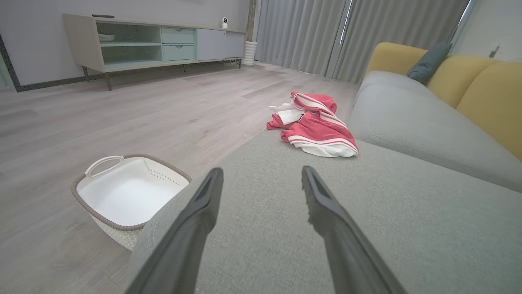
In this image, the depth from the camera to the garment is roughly 423 millimeters.
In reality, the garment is 189 millimeters wide.
